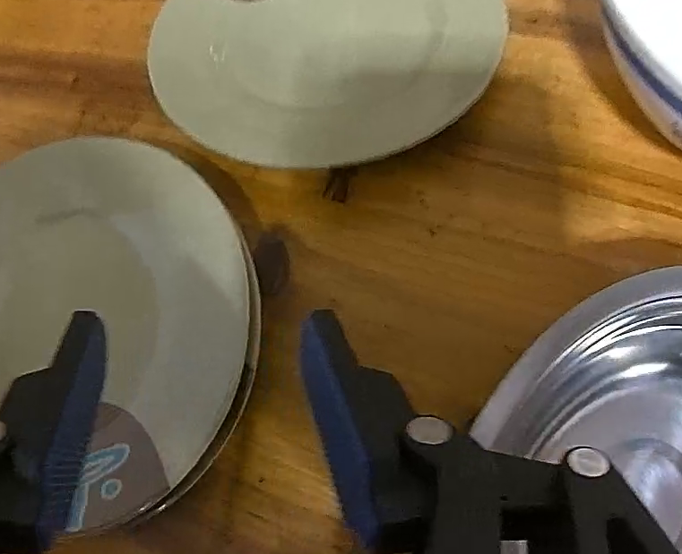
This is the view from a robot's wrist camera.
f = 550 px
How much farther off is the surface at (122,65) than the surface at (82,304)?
0.059 metres
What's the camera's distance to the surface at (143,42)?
0.240 metres
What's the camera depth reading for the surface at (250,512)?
0.161 metres
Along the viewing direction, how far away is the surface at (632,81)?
0.152 metres
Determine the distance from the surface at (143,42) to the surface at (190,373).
0.174 metres
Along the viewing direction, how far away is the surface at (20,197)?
0.188 metres
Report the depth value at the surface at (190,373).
0.157 metres
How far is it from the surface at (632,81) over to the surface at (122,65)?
0.223 metres
